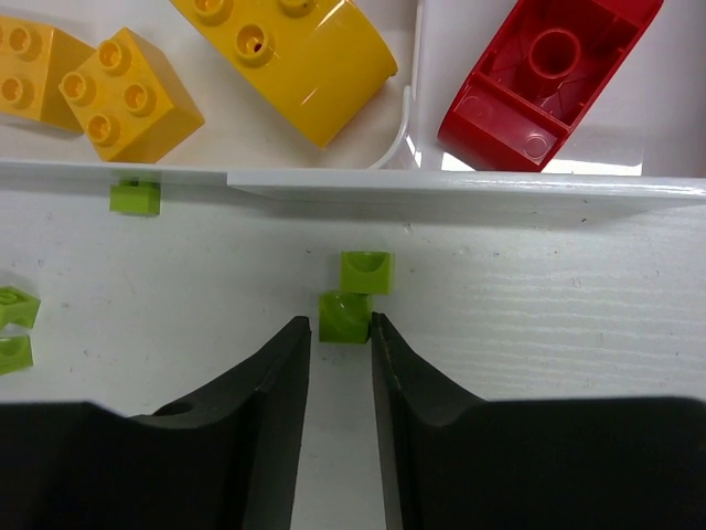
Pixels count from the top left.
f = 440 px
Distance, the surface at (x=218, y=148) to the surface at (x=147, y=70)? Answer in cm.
3.2 cm

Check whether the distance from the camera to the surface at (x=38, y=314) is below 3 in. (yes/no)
no

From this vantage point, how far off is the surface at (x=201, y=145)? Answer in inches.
6.1 in

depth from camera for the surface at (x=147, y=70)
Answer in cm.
13.6 cm

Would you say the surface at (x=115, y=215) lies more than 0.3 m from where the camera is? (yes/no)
no

